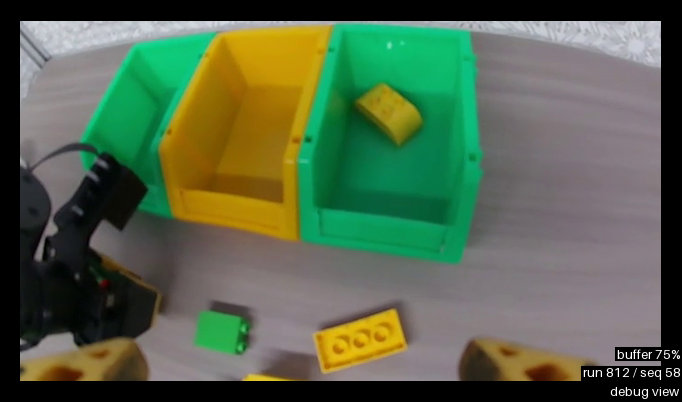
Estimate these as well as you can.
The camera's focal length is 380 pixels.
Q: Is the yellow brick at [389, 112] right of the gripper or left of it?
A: right
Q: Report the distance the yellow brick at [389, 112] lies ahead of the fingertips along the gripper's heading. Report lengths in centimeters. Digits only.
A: 25.6
